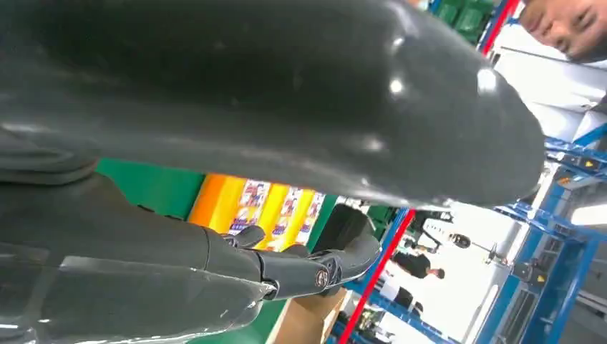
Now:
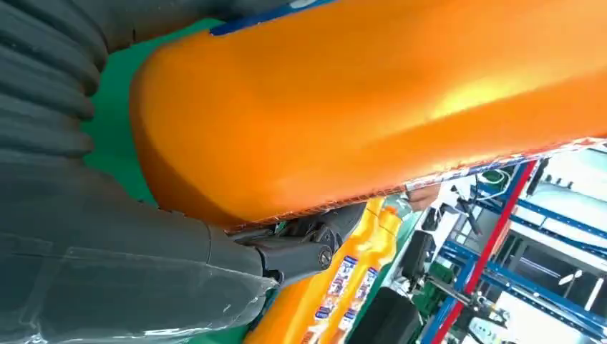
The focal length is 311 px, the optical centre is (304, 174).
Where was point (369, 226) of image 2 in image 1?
hidden
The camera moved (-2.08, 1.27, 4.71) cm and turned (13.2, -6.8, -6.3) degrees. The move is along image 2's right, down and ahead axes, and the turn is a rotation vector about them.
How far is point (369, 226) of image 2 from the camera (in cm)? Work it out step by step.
In image 1: hidden, so can't triangulate
Estimated depth: about 39.3 cm
